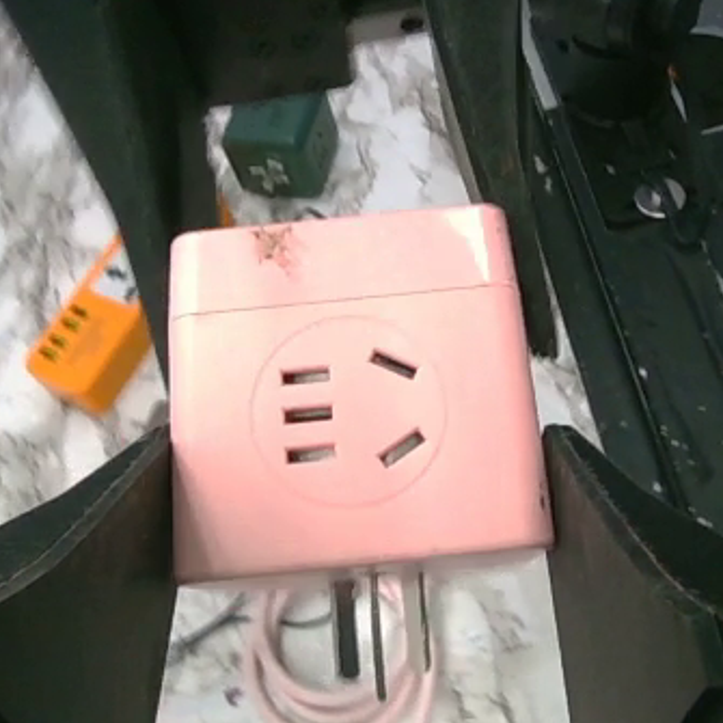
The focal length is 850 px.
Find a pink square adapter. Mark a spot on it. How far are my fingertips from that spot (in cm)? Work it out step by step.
Where the fingertips would meet: pixel (365, 448), depth ≈ 14.9 cm
Pink square adapter: pixel (357, 432), depth ≈ 13.3 cm
Forward = object depth − fingertip depth = 13.3 − 14.9 = -1.6 cm
Right of the fingertips ≈ -0.1 cm
Down from the fingertips ≈ -0.4 cm
Straight-line distance = √(forward² + right² + down²) = √((-1.6)² + (-0.1)² + (-0.4)²) = 1.7 cm
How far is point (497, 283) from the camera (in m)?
0.142
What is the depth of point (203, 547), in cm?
12.8
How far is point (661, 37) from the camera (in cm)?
45.6
